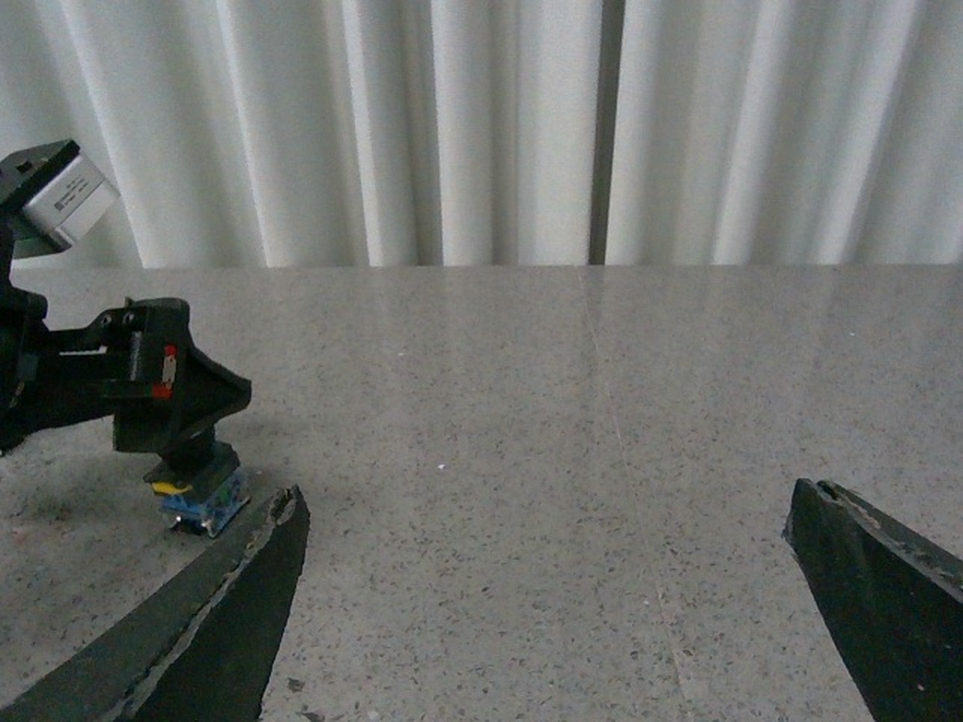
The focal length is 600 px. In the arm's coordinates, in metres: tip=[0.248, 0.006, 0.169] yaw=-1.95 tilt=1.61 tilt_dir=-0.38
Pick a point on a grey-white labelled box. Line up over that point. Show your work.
Grey-white labelled box: at (60, 196)
Where the gripper would land: below the picture
Gap right in the picture ≈ -0.174 m
Gap up in the picture ≈ 0.162 m
Picture right, in the arm's axes = (cos(yaw), sin(yaw)) = (cos(-1.95), sin(-1.95)) = (-0.370, -0.929)
Picture up, in the arm's axes = (-sin(yaw), cos(yaw)) = (0.929, -0.370)
Move = gap right × picture right + gap up × picture up = -0.174 × (-0.370, -0.929) + 0.162 × (0.929, -0.370) = (0.215, 0.102) m
Goal = tip + move = (0.248, 0.006) + (0.215, 0.102) = (0.463, 0.108) m
Length of the move = √(0.215² + 0.102²) = 0.238 m
Already lined up (within 0.02 m)? 0.238 ≥ 0.02, so no
